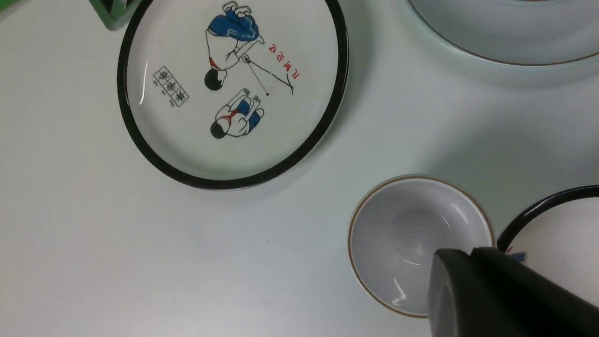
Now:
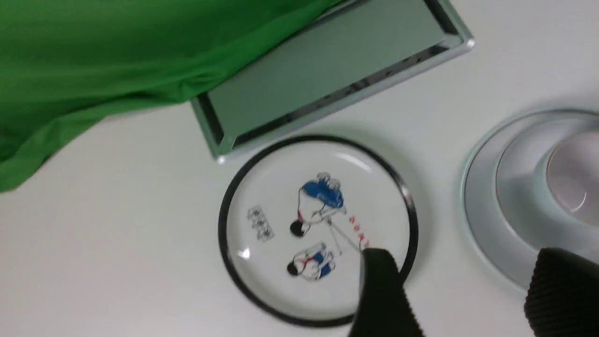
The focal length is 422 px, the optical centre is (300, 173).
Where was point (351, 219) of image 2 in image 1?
[271, 48]
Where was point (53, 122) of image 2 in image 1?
out of view
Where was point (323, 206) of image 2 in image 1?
[236, 43]
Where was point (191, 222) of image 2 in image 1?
[98, 109]
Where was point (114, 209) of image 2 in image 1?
[18, 119]
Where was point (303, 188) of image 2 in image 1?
[209, 29]
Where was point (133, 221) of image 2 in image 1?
[40, 126]
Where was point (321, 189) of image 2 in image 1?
[230, 23]
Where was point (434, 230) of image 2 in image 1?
[376, 34]
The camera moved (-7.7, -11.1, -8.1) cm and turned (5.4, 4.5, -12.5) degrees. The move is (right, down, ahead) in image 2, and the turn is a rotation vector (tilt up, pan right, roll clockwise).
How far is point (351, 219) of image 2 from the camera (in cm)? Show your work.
In image 1: (271, 48)
Lens distortion: small
With the camera's turn undone = (271, 48) rotated by (-5.4, -4.5, 12.5) degrees = (262, 83)
Disparity in y = 83 - 219 = -136 px
Pixels from centre = 83 - 173 = -90 px
Depth = (focal length · move down - pixels from centre · move ahead) / disparity = (422 · (-11.1) - (-90) · (-8.1)) / (-136) = (-4684.2 - 729) / (-136) = -5413.2 / (-136) = 39.8 cm
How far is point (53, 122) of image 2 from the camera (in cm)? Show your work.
In image 1: out of view, so can't triangulate
Depth ≈ 46.6 cm
